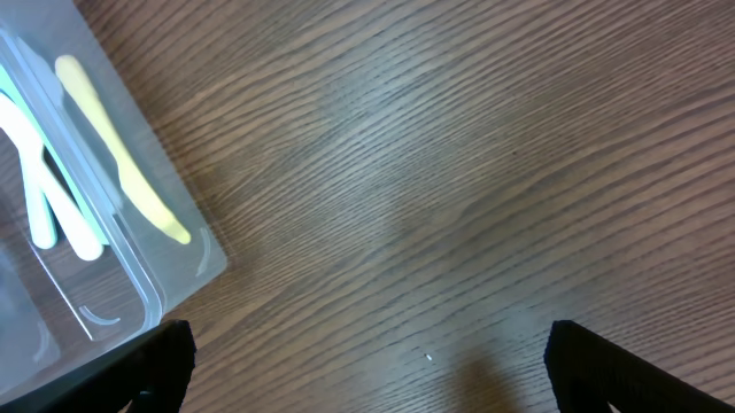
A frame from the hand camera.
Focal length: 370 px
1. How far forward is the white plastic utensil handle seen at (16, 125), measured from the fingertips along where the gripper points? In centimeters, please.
The white plastic utensil handle seen at (16, 125) lies ahead of the gripper tips, along the gripper axis, by 22.9 cm.
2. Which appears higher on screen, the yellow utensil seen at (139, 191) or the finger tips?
In the photo, the yellow utensil seen at (139, 191) appears higher than the finger tips.
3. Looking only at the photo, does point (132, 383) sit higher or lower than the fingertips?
Point (132, 383) is lower in the photo.
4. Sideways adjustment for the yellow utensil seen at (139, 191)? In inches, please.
The left-right offset of the yellow utensil seen at (139, 191) with respect to the end effector is 6.9 in to the left.
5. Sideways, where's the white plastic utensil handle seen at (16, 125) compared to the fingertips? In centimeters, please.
The side offset from the fingertips to the white plastic utensil handle seen at (16, 125) works out to 28.6 cm to the left.
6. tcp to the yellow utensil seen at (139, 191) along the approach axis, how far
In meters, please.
Along the tool axis, the yellow utensil seen at (139, 191) sits beyond the tool tip by 0.193 m.
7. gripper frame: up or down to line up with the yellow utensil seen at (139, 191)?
To aim directly at the yellow utensil seen at (139, 191), the end effector must shift, in its own frame, down.
